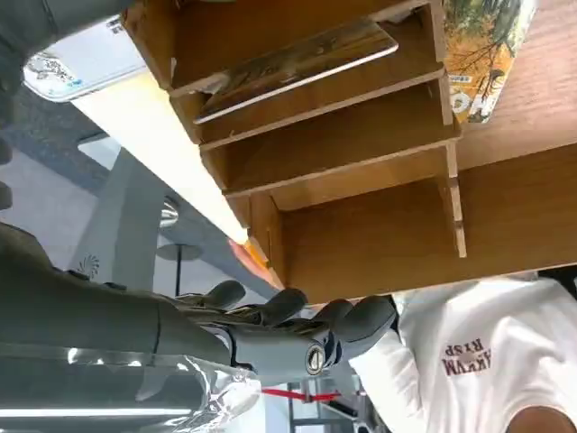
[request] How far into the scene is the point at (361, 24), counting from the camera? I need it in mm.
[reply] 127 mm
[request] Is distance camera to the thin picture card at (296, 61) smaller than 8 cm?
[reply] no
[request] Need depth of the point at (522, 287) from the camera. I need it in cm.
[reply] 81.8 cm
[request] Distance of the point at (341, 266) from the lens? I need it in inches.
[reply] 8.9 in
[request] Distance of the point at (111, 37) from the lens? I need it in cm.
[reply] 18.3 cm
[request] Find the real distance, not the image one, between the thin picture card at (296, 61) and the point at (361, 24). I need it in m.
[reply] 0.026 m
